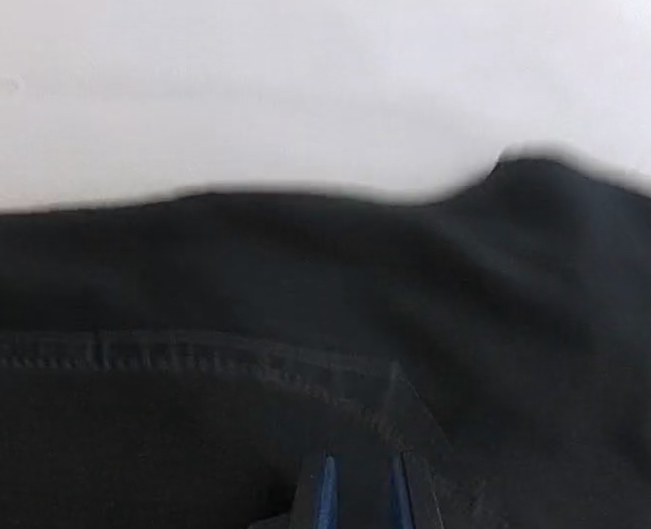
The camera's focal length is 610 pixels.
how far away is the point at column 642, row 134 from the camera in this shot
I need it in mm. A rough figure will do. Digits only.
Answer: 330
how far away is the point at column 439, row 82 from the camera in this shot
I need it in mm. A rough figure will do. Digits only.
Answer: 297
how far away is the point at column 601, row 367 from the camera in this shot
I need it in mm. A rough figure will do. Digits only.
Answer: 193
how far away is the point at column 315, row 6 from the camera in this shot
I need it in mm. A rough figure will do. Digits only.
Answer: 304
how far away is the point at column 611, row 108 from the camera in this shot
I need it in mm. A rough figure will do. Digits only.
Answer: 333
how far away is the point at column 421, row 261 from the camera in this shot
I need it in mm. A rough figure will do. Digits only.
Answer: 189
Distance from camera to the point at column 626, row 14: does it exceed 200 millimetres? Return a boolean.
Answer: true
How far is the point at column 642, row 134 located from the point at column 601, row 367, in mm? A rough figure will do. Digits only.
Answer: 206
